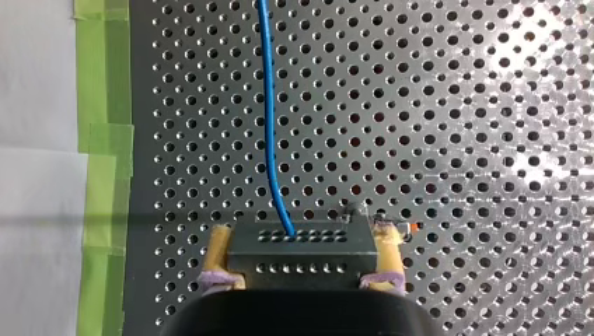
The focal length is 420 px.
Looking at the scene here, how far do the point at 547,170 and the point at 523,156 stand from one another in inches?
0.80

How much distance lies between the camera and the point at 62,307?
366 millimetres

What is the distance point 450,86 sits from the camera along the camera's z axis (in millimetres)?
340

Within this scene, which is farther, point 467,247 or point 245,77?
point 245,77

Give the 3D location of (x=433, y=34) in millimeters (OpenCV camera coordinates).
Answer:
(108, -117, 340)

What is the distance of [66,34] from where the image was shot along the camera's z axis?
0.370 m

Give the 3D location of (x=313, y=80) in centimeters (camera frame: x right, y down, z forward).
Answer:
(1.2, -8.2, 34.8)

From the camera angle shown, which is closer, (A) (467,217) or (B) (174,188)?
(A) (467,217)

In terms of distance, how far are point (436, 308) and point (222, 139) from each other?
22.2cm

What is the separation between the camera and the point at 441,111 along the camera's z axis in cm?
33.8

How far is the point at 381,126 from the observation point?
1.121ft

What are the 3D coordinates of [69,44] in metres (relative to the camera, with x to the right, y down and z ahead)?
(-0.200, -0.119, 0.370)

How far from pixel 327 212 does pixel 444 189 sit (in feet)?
0.312

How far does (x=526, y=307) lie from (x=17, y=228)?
0.428 meters

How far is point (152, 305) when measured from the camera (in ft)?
1.171

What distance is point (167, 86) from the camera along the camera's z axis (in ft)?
1.182

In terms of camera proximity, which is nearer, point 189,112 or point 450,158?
point 450,158

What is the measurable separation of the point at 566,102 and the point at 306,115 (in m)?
0.202

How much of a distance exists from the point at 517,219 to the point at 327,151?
157mm

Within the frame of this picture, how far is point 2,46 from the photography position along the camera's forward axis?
0.377 metres

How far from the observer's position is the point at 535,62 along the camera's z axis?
330mm
